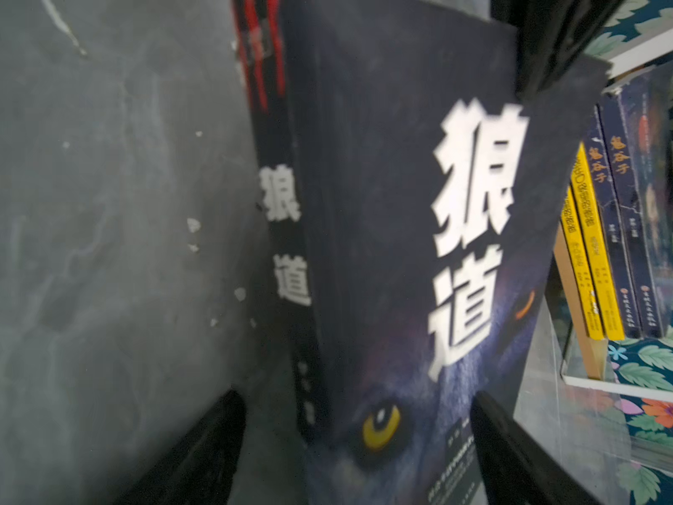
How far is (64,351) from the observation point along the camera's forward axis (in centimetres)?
7.7

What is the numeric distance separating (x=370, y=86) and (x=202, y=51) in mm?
80

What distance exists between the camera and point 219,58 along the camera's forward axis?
0.355 ft

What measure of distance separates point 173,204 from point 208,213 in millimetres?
11

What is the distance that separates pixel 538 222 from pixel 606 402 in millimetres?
528

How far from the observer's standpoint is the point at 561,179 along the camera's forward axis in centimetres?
13.1

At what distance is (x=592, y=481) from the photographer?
35.6 cm

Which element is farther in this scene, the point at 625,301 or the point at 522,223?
the point at 625,301

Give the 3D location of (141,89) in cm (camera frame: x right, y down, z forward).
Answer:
(-6.1, -4.8, 9.2)

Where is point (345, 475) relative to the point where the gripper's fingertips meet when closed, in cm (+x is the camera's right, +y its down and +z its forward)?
(-0.2, 1.2, -1.3)

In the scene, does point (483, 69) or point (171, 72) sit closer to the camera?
point (483, 69)

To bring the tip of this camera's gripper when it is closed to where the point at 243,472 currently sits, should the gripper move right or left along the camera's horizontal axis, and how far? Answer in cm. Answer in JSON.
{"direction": "left", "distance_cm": 3.6}

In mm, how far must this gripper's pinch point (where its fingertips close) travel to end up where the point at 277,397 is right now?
30

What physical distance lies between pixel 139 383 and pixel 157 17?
109 millimetres

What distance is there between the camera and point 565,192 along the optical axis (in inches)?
5.46

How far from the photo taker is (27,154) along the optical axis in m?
0.08

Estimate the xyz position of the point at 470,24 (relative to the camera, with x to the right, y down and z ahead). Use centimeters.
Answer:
(3.4, -5.5, 6.9)

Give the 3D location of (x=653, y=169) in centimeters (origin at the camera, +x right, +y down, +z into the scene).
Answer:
(29.6, -7.3, 24.5)

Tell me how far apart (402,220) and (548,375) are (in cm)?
32.6

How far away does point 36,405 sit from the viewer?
0.07m

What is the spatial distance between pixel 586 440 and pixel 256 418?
0.47 m

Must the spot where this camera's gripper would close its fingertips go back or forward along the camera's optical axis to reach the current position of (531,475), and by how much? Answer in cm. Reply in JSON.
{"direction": "back", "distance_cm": 3.5}

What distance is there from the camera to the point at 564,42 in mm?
74

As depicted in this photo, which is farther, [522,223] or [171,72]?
[522,223]

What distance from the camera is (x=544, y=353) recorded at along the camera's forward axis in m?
0.29

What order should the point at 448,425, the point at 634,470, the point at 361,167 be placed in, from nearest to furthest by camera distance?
the point at 361,167
the point at 448,425
the point at 634,470

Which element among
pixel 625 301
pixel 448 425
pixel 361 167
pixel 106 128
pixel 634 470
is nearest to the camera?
pixel 361 167
